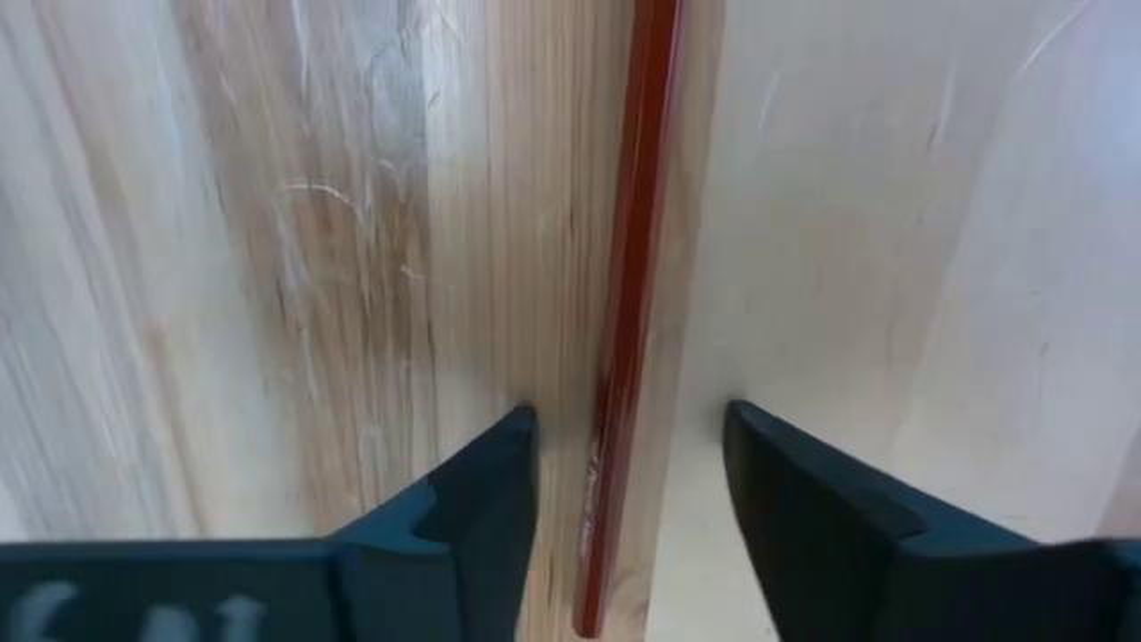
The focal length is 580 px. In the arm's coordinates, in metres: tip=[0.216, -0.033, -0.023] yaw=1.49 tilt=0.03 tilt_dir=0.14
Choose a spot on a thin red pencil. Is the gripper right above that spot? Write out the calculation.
Thin red pencil: at (621, 357)
Going straight down, the gripper lands at: (629, 428)
Offset right in the image ≈ -0.002 m
Offset up in the image ≈ 0.018 m
Image right, in the arm's axes = (cos(yaw), sin(yaw)) = (cos(1.49), sin(1.49)) = (0.081, 0.997)
Image up, in the arm's axes = (-sin(yaw), cos(yaw)) = (-0.997, 0.081)
Move = offset right · image right + offset up · image up = -0.002 · (0.081, 0.997) + 0.018 · (-0.997, 0.081) = (-0.018, -0.001) m
New position = tip + move = (0.216, -0.033) + (-0.018, -0.001) = (0.198, -0.034) m
Length of the move = √((-0.018)² + (-0.001)²) = 0.018 m
Lined up (within 0.02 m)? 0.018 < 0.02, so yes
